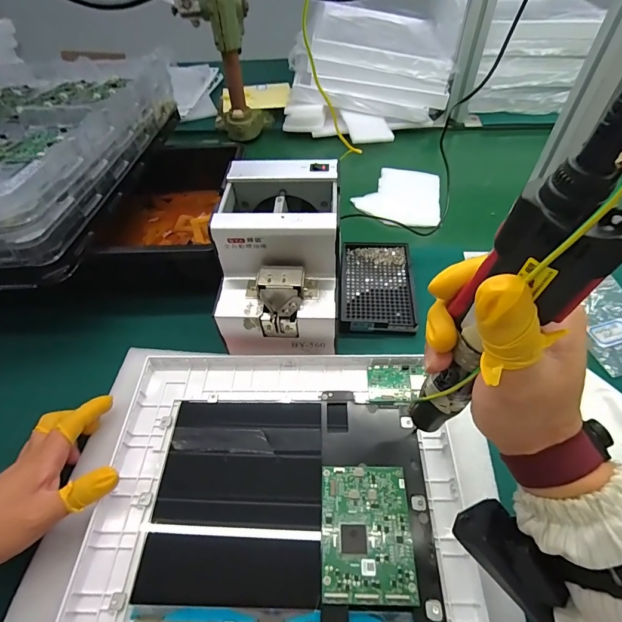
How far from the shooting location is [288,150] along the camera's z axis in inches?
30.64

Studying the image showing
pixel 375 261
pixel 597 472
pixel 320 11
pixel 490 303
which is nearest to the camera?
pixel 490 303

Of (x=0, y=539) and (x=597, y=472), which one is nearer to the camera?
(x=597, y=472)

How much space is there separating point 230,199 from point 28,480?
0.309 meters

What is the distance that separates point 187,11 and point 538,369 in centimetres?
81.1

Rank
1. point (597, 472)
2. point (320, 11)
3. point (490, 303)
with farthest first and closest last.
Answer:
1. point (320, 11)
2. point (597, 472)
3. point (490, 303)

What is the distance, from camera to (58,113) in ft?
1.610

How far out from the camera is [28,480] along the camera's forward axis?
11.73 inches

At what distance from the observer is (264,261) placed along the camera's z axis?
0.390 m

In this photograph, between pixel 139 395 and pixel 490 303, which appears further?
pixel 139 395

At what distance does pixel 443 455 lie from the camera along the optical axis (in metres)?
0.339

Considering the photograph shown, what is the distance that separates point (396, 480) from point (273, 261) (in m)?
0.239

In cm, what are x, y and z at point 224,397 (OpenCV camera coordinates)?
(-8.9, 8.9, 38.5)

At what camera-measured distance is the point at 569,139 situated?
35.8 cm

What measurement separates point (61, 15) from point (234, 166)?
4.035 feet

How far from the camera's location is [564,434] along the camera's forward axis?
0.194 meters

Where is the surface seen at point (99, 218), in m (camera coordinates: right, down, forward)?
(-0.255, -0.112, 0.449)

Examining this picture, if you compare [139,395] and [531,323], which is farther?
[139,395]

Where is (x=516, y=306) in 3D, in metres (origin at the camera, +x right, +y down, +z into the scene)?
(0.084, -0.002, 0.152)

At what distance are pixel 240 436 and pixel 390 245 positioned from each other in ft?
2.984

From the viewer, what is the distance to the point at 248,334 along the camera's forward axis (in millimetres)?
416

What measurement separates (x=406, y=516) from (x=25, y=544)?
29.6cm

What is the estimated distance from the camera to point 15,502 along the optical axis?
27.4cm
